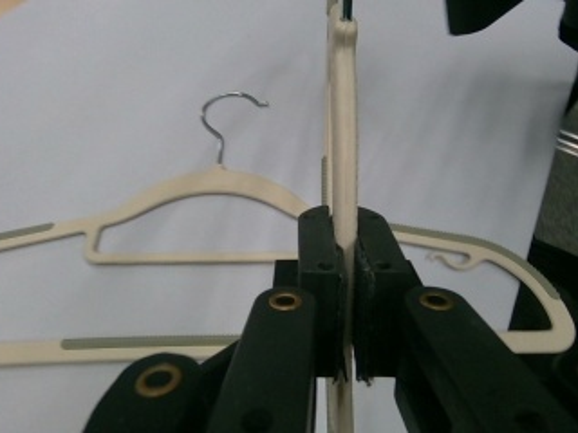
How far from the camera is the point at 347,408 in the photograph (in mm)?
90

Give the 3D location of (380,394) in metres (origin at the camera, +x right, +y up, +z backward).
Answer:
(0.047, -0.091, -0.199)

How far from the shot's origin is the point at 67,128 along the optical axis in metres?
0.298

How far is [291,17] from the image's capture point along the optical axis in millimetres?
380

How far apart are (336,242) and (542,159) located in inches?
10.49

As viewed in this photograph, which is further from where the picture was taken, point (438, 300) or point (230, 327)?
point (230, 327)

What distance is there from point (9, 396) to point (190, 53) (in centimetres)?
28.5

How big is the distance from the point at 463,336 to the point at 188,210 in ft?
0.725

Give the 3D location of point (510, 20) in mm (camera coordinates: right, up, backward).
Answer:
(220, 195, -380)

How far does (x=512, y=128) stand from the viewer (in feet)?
0.990

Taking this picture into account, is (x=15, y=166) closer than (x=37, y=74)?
Yes

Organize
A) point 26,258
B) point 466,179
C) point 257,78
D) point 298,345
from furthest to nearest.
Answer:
1. point 257,78
2. point 466,179
3. point 26,258
4. point 298,345

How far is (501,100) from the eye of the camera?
0.319 metres

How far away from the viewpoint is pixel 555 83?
0.330 metres

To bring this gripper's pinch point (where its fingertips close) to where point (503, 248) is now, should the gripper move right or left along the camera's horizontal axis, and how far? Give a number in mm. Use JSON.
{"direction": "right", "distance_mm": 123}

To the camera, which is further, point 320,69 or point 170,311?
point 320,69

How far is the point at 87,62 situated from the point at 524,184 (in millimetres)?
366

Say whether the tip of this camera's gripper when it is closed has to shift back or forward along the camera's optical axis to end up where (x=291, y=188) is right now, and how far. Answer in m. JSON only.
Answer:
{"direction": "forward", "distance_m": 0.159}

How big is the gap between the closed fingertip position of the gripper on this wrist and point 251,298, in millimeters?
128

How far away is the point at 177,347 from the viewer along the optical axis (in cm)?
21.1

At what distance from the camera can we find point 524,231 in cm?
25.2

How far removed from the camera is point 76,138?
0.293m

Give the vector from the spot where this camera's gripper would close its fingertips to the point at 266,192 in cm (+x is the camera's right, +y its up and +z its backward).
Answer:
(-2.8, 2.3, -15.3)

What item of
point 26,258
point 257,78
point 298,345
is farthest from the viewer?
point 257,78

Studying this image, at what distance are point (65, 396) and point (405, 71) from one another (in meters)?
0.337

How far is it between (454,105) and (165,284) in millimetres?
260

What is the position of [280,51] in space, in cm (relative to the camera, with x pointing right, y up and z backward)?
(-0.7, 14.9, -35.2)
